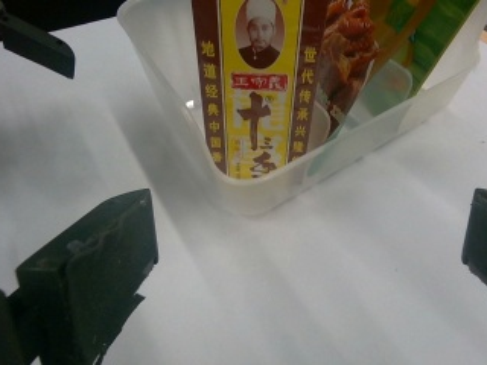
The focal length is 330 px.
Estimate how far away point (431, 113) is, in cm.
27.1
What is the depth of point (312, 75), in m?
0.16
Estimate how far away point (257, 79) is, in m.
0.16
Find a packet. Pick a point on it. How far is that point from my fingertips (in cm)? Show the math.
Where the fingertips would meet: at (306, 201), depth ≈ 11.2 cm
Packet: at (267, 125), depth ≈ 18.3 cm
Ahead = object depth − fingertip depth = 18.3 − 11.2 = 7.1 cm
Right of the fingertips ≈ -1.6 cm
Down from the fingertips ≈ -3.8 cm
Distance = √(ahead² + right² + down²) = √(7.1² + (-1.6)² + (-3.8)²) = 8.2 cm
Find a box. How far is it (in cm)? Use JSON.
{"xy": [154, 20], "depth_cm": 22.2}
